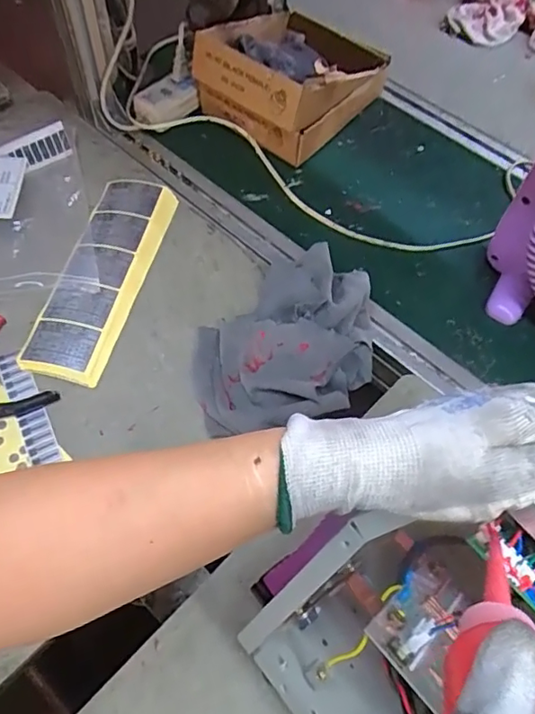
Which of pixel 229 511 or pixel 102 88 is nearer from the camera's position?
pixel 229 511

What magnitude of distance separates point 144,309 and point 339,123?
0.394 m

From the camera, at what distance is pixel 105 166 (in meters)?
0.704

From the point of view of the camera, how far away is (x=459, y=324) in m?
0.638

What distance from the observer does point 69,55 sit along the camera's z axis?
746mm

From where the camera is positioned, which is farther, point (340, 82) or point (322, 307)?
point (340, 82)

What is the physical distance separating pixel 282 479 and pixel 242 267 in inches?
17.21

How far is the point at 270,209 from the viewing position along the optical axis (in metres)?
0.715

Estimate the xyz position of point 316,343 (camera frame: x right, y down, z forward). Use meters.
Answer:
(0.048, -0.013, 0.548)

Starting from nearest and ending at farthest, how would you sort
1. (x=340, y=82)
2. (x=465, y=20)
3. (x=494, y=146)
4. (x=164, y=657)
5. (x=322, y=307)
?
(x=164, y=657) → (x=322, y=307) → (x=340, y=82) → (x=494, y=146) → (x=465, y=20)

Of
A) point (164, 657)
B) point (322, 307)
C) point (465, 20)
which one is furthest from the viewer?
point (465, 20)

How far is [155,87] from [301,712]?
0.763 m

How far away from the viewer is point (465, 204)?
0.744 m

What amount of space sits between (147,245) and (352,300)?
255 mm

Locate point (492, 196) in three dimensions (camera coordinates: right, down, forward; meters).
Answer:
(0.306, -0.219, 0.758)

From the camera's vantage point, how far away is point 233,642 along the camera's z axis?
0.455m

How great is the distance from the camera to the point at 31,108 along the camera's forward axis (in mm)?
752

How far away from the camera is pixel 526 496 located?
0.247 metres

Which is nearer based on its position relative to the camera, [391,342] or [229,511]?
[229,511]

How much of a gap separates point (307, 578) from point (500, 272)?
18.67 inches

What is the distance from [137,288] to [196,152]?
23.7 cm

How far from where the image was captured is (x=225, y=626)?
1.511 ft

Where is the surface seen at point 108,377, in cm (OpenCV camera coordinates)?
(-16.8, 2.1, 57.3)
